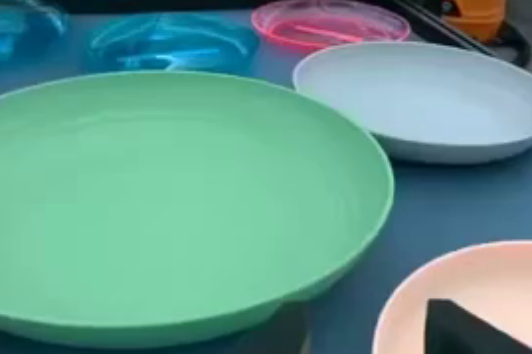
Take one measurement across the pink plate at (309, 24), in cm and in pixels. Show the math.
Real size ~ 15.8 cm
Edge pixels: (254, 24), (408, 24)
Size in pixels = 408 - 254 = 154 px
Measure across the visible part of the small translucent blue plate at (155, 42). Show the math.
Real size ~ 14.5 cm
Edge pixels: (90, 41), (258, 45)
Size in pixels = sqrt((258 - 90)**2 + (45 - 41)**2) = 168 px
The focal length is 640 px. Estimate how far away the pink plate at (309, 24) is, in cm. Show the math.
Depth = focal length * real size / size in pixels = 640 * 15.8 / 154 = 65.7 cm
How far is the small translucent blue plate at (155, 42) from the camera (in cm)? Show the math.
Depth = focal length * real size / size in pixels = 640 * 14.5 / 168 = 55.2 cm
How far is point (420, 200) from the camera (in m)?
0.38
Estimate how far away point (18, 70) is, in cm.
51.4
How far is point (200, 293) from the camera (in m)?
0.28
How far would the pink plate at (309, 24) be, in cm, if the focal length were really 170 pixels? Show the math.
Depth = focal length * real size / size in pixels = 170 * 15.8 / 154 = 17.4 cm
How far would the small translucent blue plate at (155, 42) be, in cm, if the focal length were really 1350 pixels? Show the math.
Depth = focal length * real size / size in pixels = 1350 * 14.5 / 168 = 116.5 cm
